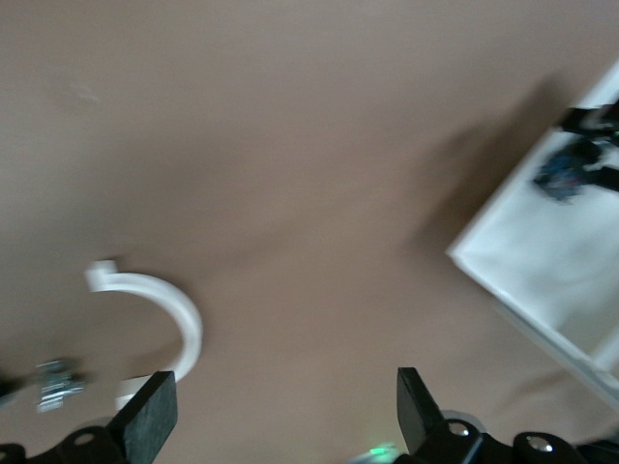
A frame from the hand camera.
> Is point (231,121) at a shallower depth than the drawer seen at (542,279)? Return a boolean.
True
